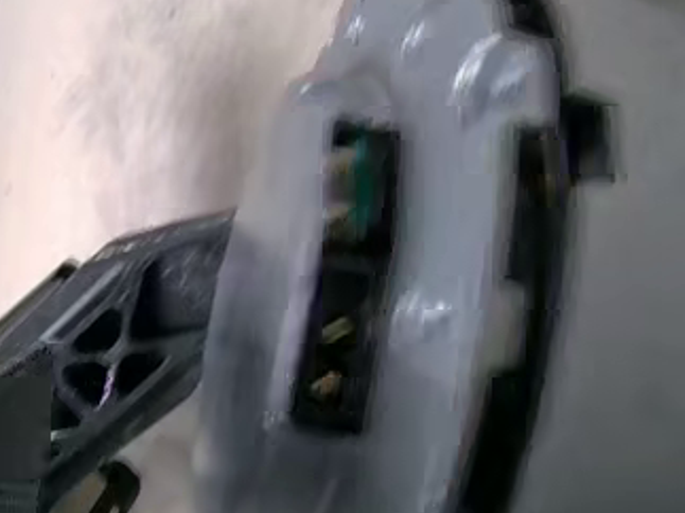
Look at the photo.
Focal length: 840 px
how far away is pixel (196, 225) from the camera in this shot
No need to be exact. 115 millimeters
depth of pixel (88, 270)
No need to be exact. 115 millimeters
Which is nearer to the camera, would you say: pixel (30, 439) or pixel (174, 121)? pixel (30, 439)
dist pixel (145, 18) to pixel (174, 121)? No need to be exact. 47 millimeters
